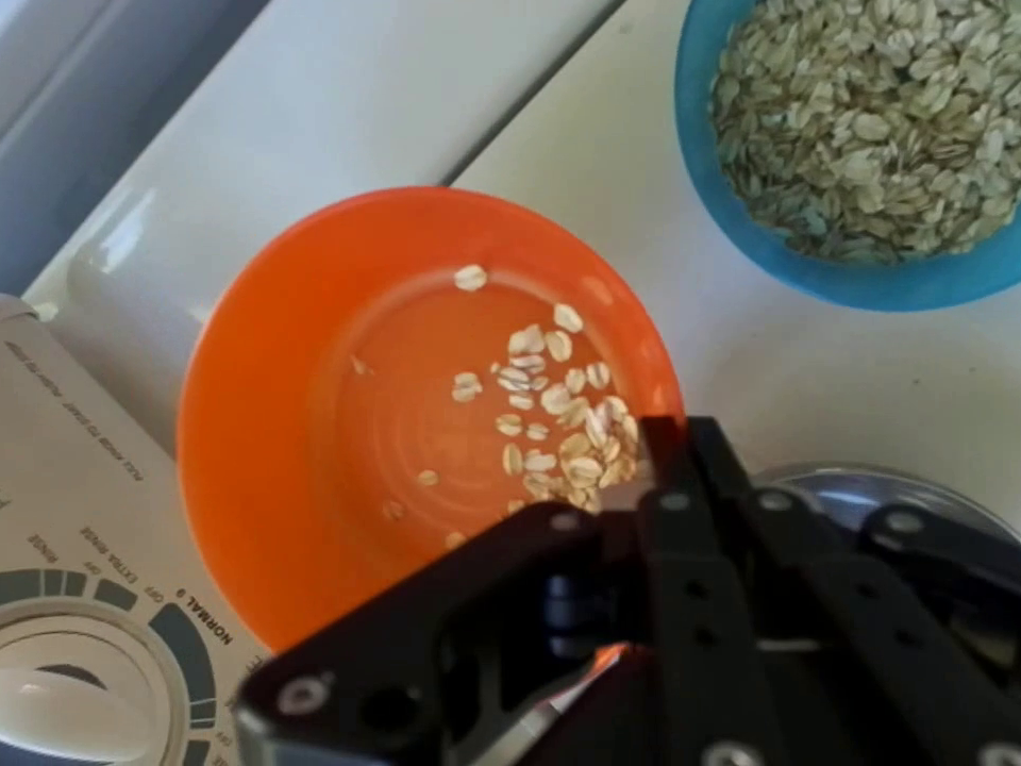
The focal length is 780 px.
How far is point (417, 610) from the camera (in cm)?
10.0
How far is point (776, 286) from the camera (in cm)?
25.6
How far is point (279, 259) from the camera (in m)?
0.175
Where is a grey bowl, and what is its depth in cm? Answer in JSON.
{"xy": [857, 494], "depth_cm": 24.3}
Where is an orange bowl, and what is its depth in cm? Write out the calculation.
Pixel: (271, 426)
Opposite edges: (182, 484), (623, 282)
Size in pixels = √((623 − 182)² + (484 − 282)²) = 485 px
Actual size ≈ 11.1 cm
Distance from the camera = focal length × actual size ÷ size in pixels = 780 × 11.1 ÷ 485 = 17.9 cm
